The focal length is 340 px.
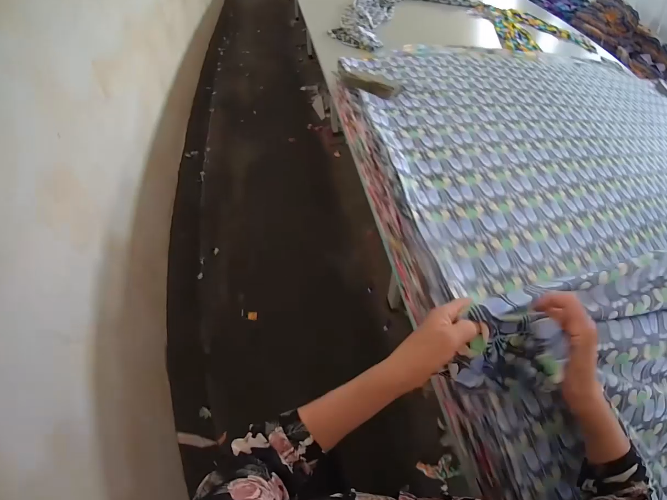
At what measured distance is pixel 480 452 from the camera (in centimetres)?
39.8

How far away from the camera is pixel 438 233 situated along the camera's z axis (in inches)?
21.29

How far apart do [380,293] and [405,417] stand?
1.866ft

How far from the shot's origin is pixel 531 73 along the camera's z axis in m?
0.881

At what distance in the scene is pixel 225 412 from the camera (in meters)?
1.264

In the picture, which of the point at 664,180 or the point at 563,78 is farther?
the point at 563,78

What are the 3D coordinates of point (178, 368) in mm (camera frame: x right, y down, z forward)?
(-635, 475, 1199)

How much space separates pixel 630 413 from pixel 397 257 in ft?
1.625

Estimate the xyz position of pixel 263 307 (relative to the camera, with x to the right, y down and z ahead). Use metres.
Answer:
(-0.319, 0.259, 1.483)

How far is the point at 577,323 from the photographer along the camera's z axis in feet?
0.853

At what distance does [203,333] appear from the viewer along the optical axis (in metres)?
1.370

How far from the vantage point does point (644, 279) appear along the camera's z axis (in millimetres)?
337

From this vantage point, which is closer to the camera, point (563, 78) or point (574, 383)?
point (574, 383)

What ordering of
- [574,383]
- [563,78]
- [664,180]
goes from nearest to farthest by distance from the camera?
[574,383] → [664,180] → [563,78]

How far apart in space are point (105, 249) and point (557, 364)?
112.4cm

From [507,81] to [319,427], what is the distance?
102.9cm

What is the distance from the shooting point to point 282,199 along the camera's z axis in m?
1.805

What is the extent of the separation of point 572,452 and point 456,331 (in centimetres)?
31.7

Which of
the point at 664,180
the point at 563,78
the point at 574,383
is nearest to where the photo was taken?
the point at 574,383

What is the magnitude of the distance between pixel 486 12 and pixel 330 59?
3.897ft

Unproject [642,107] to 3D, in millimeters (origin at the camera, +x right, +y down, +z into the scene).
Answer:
(1213, -561, 820)

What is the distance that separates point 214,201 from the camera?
177.1 cm

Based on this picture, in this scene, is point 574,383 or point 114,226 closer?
point 574,383
